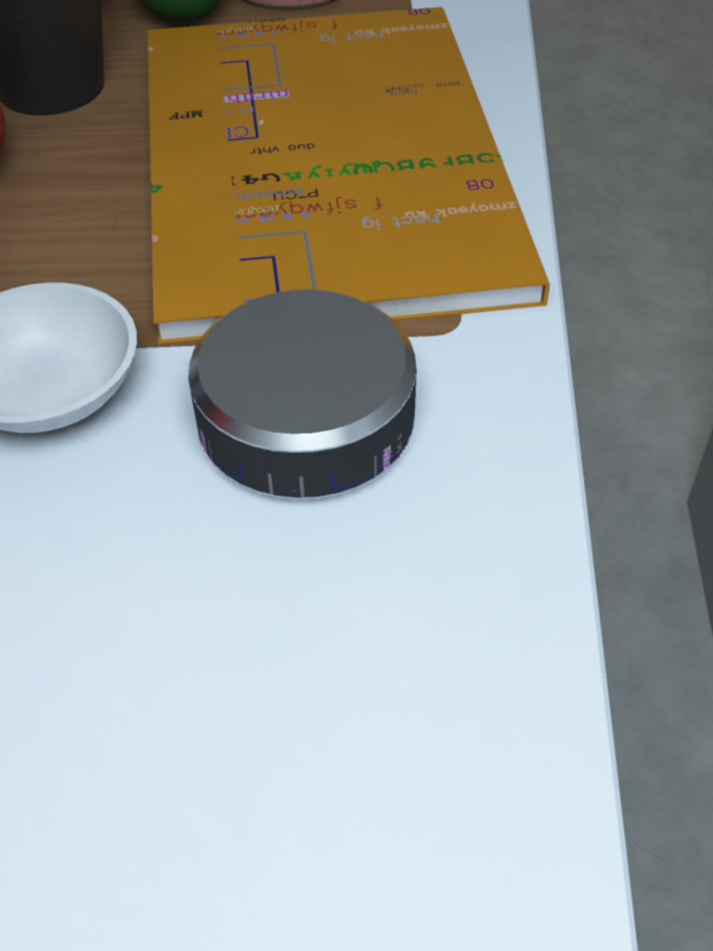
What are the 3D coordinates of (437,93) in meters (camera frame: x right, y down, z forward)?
(0.042, -0.197, 0.557)

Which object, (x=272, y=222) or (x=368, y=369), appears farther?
(x=272, y=222)

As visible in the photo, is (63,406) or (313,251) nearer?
(63,406)

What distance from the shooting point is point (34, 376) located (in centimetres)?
43.9

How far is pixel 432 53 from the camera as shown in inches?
22.94

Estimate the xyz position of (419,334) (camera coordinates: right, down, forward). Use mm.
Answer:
(27, -60, 458)

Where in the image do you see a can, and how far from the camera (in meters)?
[304, 393], 0.388 meters

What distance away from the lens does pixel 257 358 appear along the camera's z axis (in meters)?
0.40

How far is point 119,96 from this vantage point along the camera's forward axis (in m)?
0.58

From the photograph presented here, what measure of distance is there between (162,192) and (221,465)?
6.66 inches

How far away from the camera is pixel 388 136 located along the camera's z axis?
1.746 feet

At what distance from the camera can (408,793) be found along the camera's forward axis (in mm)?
327

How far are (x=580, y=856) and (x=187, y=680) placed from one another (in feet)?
0.44

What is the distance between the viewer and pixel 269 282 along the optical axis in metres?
0.46

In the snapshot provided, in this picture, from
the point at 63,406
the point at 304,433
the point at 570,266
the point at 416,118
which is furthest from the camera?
the point at 570,266

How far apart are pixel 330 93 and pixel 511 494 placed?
0.27 metres

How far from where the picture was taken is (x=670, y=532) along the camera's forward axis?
121.1 centimetres

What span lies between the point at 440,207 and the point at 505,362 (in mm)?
92
